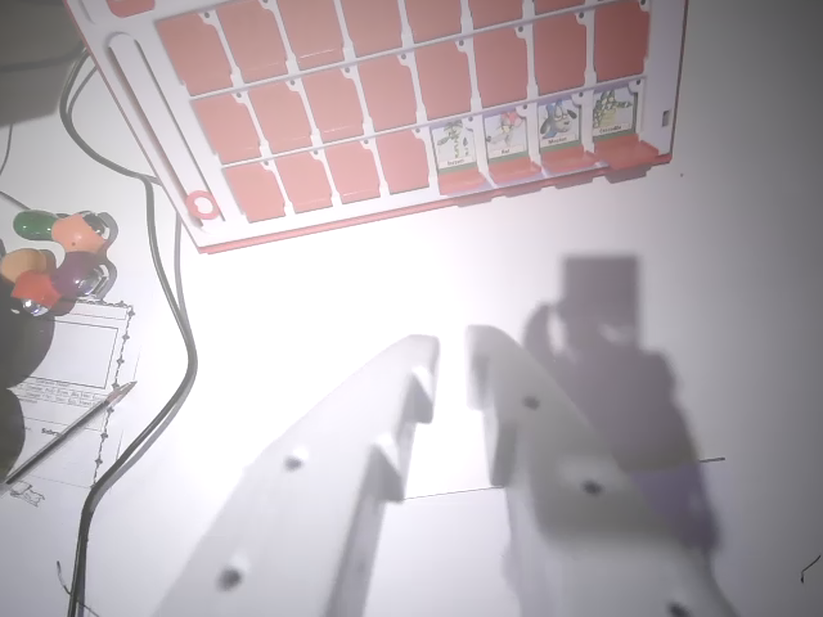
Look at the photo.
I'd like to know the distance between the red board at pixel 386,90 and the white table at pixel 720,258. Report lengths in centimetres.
Best guess: 22.1 cm.
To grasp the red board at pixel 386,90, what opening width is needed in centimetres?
It's about 2.7 cm across.
